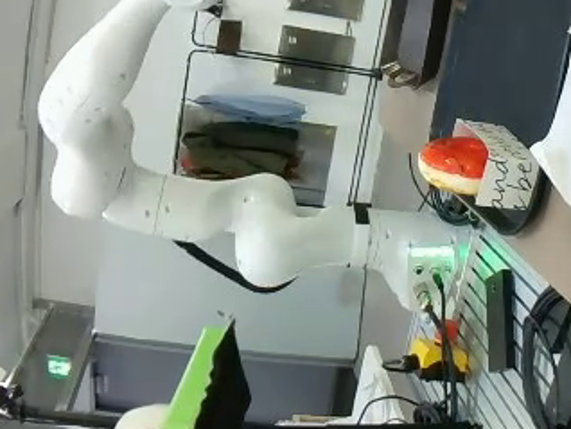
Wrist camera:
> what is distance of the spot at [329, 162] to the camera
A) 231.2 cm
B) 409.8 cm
B)
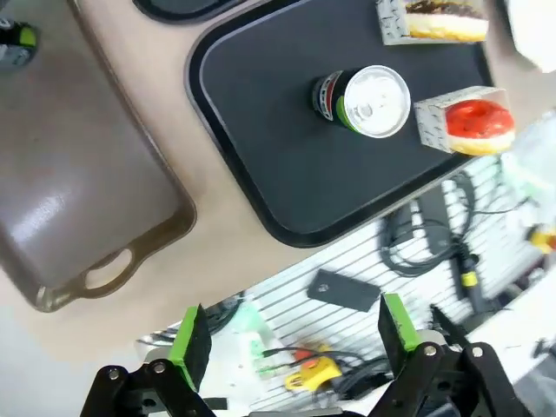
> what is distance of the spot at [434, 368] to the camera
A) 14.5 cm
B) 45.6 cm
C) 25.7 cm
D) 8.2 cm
D)
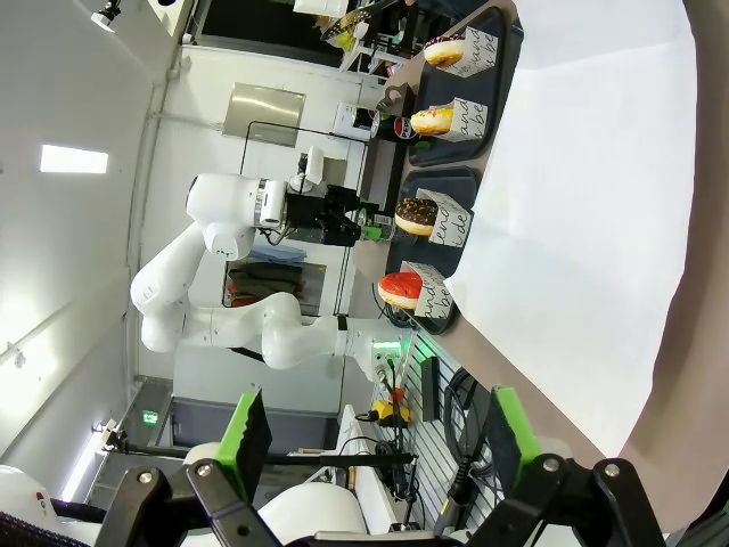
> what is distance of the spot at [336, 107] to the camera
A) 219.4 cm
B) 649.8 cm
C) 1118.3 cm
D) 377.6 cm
D)
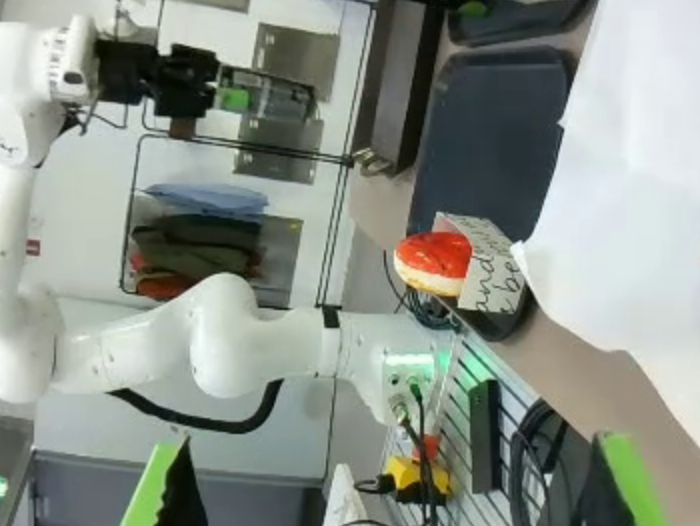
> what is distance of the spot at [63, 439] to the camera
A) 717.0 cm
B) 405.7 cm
B)
